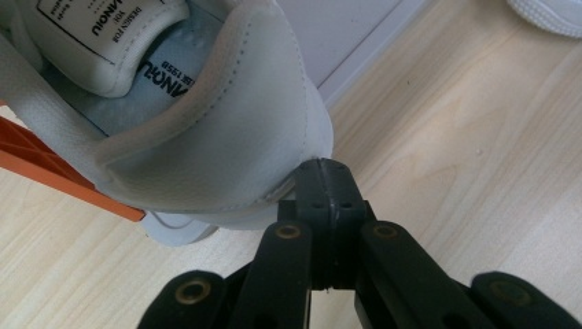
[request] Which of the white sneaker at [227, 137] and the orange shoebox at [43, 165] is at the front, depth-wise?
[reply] the white sneaker
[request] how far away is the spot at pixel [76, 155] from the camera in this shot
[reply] 86 mm
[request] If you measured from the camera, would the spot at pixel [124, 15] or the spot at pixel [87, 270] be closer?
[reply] the spot at pixel [124, 15]
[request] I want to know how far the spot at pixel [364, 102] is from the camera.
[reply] 172 mm
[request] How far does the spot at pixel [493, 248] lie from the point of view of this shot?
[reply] 155 mm
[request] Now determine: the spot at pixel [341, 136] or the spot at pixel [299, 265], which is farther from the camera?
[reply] the spot at pixel [341, 136]
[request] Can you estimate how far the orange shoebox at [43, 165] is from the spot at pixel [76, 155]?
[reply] 60 mm
